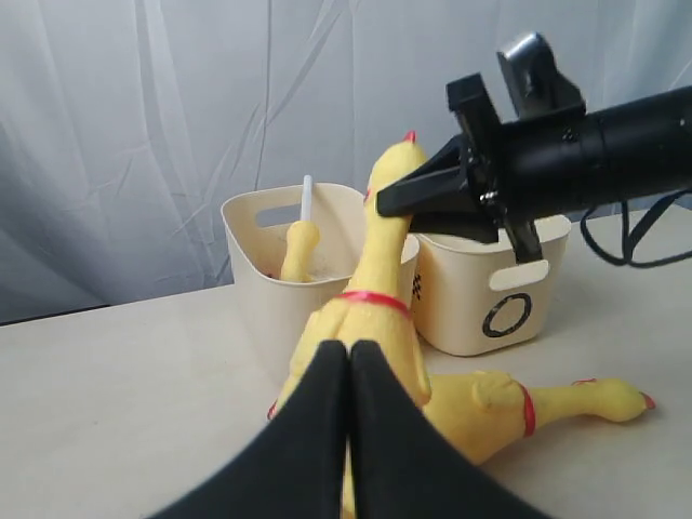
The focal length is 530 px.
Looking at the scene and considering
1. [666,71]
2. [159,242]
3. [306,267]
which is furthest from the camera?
[666,71]

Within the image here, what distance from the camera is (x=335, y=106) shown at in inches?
32.72

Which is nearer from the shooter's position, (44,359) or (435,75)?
(44,359)

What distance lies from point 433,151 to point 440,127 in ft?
0.145

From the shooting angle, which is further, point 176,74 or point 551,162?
point 176,74

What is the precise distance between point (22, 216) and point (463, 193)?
73.8 centimetres

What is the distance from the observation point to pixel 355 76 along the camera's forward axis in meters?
0.819

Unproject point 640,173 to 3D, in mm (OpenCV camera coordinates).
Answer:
(159, -33, 289)

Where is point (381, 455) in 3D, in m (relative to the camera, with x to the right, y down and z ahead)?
(0.005, 0.030, 0.073)

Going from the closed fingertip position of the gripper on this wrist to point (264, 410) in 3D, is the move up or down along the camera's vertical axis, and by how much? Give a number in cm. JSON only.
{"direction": "down", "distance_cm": 14.3}

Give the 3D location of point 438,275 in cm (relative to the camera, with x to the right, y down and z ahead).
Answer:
(10.1, 4.3, 57.2)

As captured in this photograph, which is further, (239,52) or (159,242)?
(159,242)

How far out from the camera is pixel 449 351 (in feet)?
2.014

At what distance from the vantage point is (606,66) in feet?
3.153

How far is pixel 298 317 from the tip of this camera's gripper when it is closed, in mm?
382

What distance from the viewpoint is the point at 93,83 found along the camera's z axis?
27.97 inches

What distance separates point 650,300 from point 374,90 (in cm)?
49.9

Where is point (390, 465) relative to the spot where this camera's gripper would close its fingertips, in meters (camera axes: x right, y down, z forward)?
(0.004, -0.002, -0.050)

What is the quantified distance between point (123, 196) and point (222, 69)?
0.239 m

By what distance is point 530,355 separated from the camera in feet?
2.032

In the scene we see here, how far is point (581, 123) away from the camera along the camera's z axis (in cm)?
30.4

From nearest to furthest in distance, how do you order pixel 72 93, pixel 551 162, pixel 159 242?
pixel 551 162, pixel 72 93, pixel 159 242

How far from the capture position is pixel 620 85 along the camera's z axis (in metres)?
0.994

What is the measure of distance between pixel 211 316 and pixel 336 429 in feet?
2.042

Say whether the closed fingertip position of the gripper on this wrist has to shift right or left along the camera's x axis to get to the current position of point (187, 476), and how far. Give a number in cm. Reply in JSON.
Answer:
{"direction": "left", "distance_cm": 13.7}

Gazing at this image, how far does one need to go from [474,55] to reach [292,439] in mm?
882

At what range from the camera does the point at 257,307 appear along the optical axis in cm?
53.5
